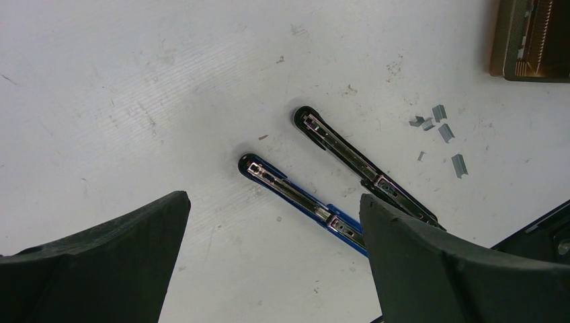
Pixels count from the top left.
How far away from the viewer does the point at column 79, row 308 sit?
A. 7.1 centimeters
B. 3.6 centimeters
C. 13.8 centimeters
A.
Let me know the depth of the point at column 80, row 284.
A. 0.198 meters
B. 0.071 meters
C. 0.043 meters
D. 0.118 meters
B.
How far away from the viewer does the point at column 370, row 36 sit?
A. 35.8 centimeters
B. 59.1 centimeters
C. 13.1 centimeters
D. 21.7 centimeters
A.
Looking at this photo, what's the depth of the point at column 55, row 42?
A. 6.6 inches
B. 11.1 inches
B.
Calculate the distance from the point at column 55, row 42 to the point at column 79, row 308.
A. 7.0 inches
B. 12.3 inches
B.
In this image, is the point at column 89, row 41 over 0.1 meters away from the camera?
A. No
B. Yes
B.
